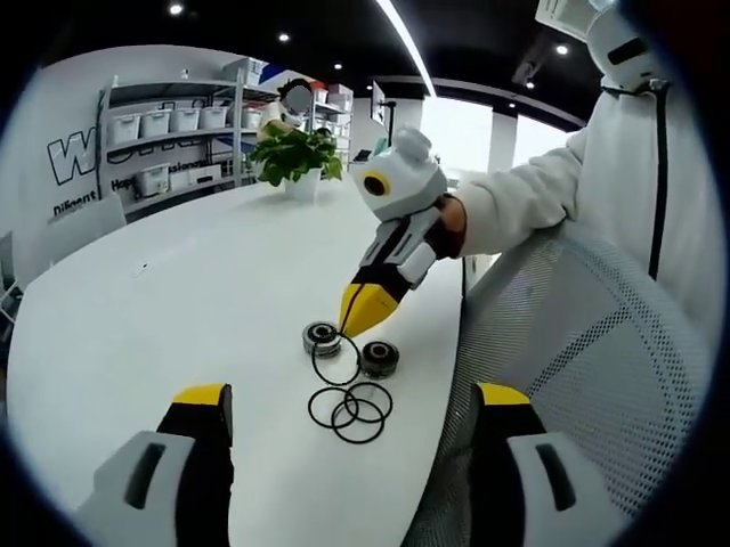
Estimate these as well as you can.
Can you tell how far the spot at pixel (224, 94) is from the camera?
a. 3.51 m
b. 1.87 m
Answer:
b.
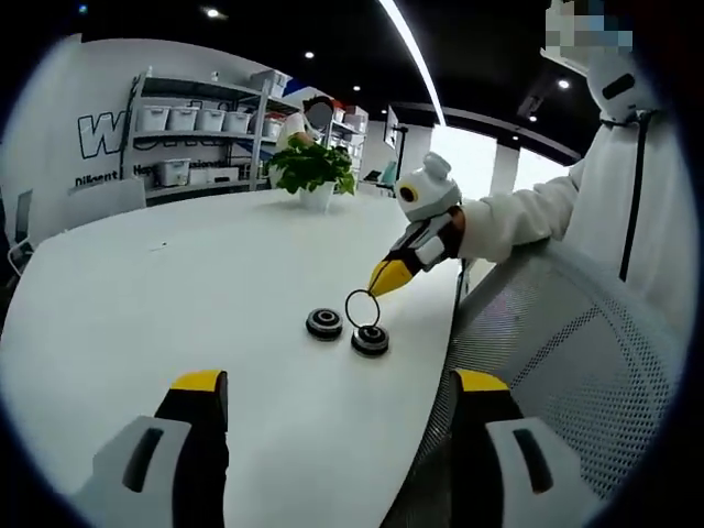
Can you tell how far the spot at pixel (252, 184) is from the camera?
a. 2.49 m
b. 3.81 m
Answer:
a.
